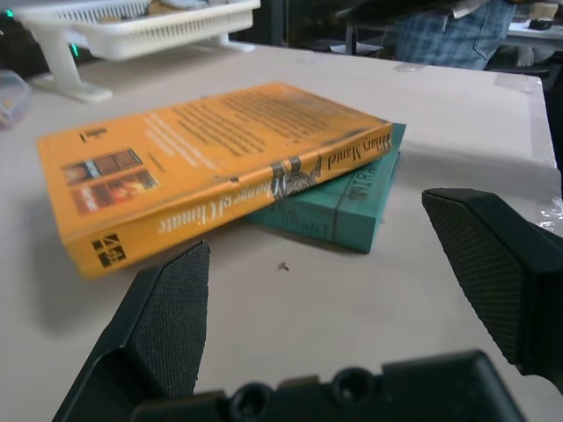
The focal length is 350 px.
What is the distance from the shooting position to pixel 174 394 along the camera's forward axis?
0.072 metres

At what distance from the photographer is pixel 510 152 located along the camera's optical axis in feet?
1.242

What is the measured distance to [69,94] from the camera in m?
0.475

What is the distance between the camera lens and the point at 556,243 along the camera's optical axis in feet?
0.215

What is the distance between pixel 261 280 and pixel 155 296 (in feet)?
0.446

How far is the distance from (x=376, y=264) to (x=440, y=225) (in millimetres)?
131

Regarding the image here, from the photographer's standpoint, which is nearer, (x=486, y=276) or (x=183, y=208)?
(x=486, y=276)

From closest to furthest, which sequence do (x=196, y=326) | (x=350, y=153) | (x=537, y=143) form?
(x=196, y=326) → (x=350, y=153) → (x=537, y=143)

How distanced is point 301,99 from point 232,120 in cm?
7.2

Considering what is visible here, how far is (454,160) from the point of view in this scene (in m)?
0.352

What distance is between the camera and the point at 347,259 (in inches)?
8.81

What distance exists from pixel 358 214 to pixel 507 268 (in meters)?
0.157

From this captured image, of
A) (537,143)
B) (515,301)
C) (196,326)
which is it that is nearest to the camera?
(515,301)

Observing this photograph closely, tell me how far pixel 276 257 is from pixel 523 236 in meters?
0.165

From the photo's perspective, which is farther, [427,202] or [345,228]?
[345,228]

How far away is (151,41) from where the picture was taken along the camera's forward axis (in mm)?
466

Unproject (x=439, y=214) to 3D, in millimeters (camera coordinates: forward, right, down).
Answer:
(98, 45, 1)

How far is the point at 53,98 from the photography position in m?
0.463

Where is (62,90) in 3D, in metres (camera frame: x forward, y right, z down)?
(0.490, -0.318, -0.176)

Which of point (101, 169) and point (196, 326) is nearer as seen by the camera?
point (196, 326)

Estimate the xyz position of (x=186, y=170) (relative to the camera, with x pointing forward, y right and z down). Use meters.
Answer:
(0.220, -0.061, -0.026)

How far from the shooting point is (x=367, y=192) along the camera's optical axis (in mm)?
242

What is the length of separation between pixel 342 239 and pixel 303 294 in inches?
2.13
